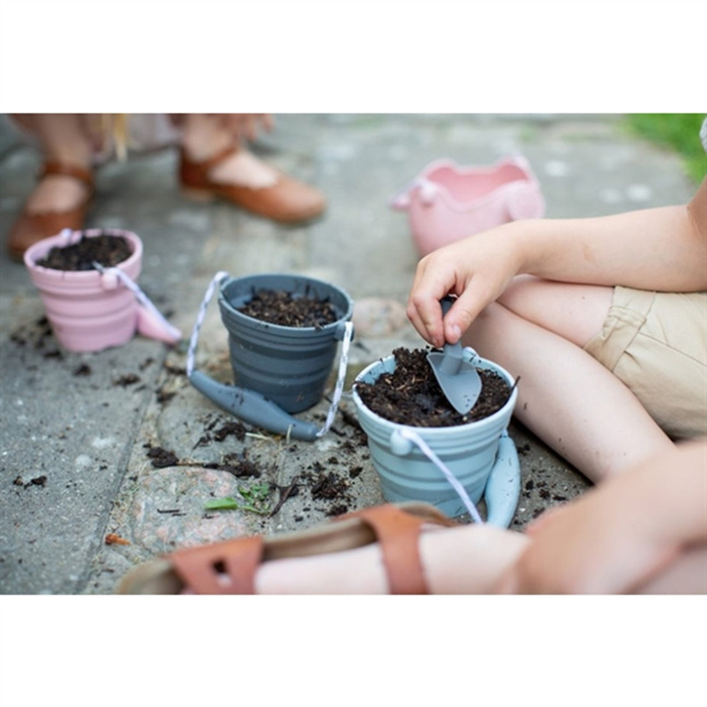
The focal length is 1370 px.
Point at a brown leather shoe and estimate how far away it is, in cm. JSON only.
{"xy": [250, 198], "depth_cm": 142.6}
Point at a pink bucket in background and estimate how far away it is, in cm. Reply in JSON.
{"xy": [93, 298], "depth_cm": 112.2}
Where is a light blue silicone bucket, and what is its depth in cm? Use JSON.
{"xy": [453, 448], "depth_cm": 89.7}
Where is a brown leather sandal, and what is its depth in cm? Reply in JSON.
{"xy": [315, 541], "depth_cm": 82.4}
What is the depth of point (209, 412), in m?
1.069
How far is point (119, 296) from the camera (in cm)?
113.8
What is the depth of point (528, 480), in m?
0.993
